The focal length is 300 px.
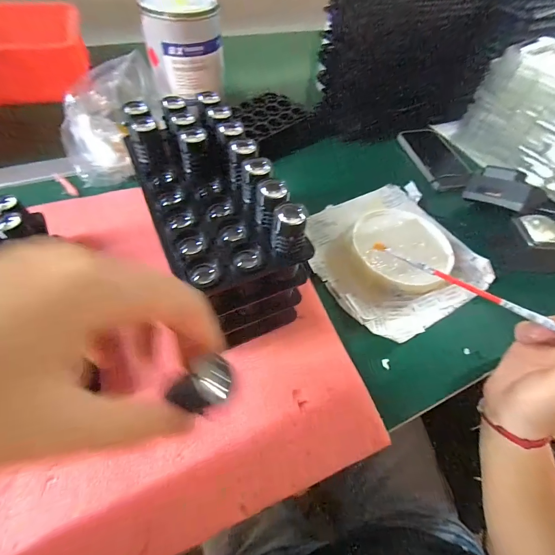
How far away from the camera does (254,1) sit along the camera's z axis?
113.2 cm

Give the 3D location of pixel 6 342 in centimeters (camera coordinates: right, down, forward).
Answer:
(-23.5, 5.6, 26.1)

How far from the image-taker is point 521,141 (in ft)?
1.464

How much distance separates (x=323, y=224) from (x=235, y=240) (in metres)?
0.198

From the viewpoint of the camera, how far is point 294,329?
29.8 cm

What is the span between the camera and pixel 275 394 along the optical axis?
0.860ft

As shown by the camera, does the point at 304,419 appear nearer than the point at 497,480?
Yes

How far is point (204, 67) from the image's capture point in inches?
16.72

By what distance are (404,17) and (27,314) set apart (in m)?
0.621

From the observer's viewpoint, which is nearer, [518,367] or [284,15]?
[518,367]

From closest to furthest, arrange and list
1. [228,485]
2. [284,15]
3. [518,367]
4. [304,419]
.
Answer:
1. [228,485]
2. [304,419]
3. [518,367]
4. [284,15]

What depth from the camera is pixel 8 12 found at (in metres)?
0.472

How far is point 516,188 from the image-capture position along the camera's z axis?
362mm

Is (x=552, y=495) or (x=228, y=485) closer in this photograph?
(x=228, y=485)

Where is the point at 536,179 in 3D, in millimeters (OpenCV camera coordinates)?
(384, -145, 446)

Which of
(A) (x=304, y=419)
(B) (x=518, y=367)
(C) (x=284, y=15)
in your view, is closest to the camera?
(A) (x=304, y=419)

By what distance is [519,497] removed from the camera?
0.944 ft

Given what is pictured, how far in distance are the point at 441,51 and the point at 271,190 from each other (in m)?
0.465

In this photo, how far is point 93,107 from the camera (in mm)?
391

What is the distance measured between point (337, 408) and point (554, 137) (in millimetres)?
468

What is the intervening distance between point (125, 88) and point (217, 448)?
49.4 centimetres

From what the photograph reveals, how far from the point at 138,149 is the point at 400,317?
30.0 centimetres

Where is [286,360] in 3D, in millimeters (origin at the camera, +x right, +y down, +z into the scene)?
(8, 76, 279)
